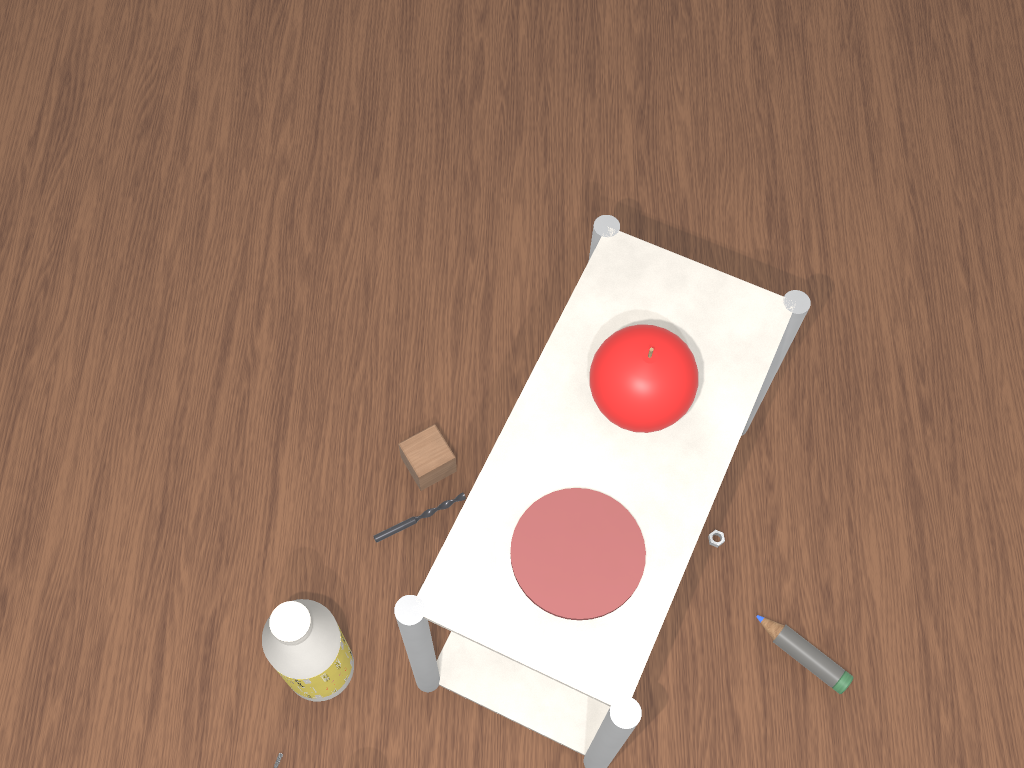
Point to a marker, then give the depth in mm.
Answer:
(807, 655), 992 mm

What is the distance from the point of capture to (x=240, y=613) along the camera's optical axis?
3.342 feet

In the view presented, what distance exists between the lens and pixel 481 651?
3.290 ft

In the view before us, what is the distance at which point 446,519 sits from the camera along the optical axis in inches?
41.64

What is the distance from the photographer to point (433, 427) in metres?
1.055

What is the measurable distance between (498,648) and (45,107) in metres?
0.829

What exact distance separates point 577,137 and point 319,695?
630 millimetres

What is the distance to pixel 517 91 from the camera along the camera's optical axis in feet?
4.146

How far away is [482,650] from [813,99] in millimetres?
693

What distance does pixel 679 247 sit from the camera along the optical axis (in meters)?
1.183

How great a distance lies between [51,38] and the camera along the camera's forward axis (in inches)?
50.60

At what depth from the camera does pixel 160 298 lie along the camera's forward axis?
45.26 inches

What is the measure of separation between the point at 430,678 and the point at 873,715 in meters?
0.377

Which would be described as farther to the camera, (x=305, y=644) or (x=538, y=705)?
(x=538, y=705)

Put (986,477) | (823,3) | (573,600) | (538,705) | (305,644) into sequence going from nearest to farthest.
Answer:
(573,600) → (305,644) → (538,705) → (986,477) → (823,3)

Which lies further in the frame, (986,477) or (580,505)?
(986,477)

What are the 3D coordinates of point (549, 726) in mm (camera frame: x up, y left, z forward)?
(-286, -31, 977)

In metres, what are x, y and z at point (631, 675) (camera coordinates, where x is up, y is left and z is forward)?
(-0.190, -0.078, 0.762)
